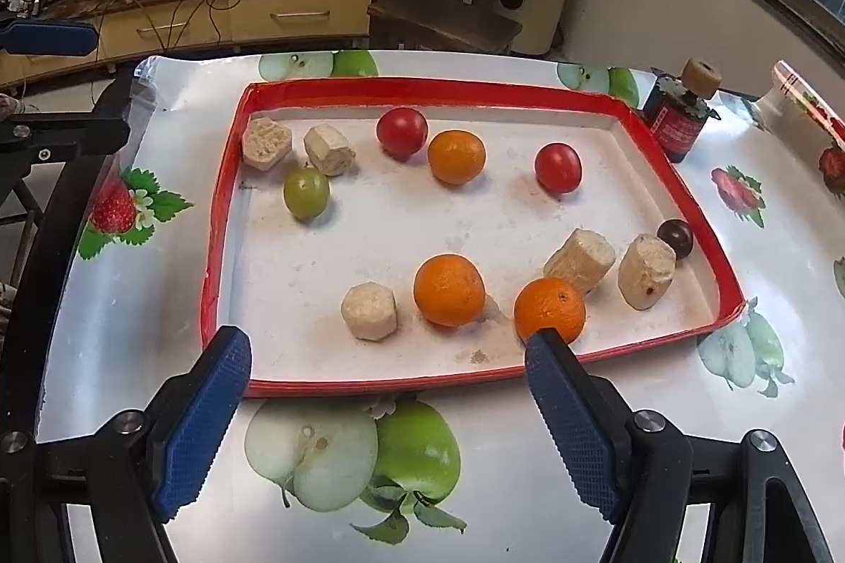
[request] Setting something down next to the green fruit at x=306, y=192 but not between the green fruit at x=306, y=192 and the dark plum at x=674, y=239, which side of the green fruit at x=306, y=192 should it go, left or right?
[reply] left
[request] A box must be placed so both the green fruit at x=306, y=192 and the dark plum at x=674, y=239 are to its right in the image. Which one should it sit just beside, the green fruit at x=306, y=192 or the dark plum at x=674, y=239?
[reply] the green fruit
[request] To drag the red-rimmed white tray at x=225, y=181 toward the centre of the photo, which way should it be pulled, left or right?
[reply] right
